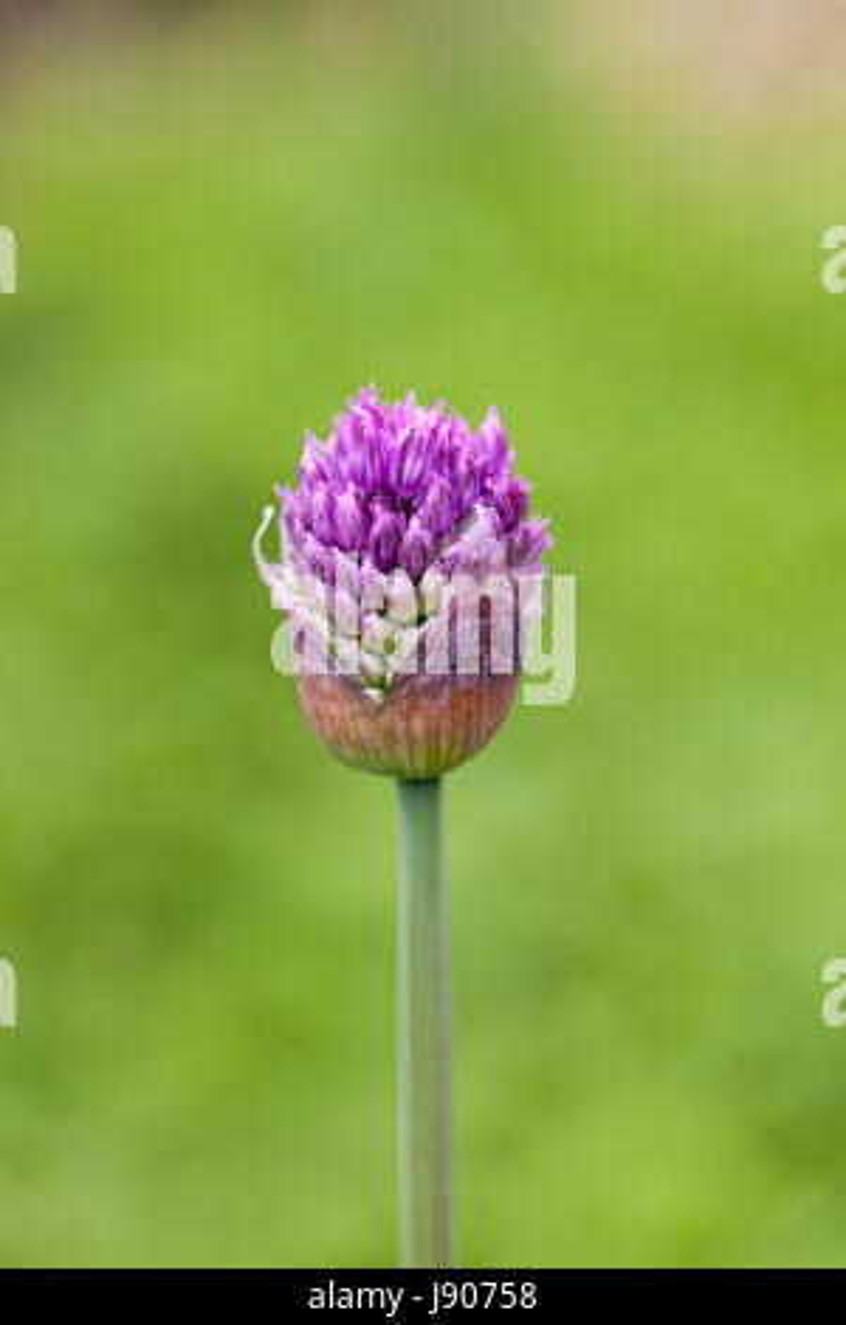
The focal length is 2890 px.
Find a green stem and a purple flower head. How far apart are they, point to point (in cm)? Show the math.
Green stem: pixel (427, 1038), depth ≈ 47.8 cm
Purple flower head: pixel (401, 545), depth ≈ 45.1 cm
Gap in the image plane ≈ 8.1 cm
Depth gap = 47.8 - 45.1 = 2.7 cm
Straight-line distance = √(gap in the image plane² + depth gap²) = √(8.1² + 2.7²) = 8.5 cm
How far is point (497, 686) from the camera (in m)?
0.467
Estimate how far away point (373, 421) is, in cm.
45.9
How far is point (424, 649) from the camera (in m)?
0.456
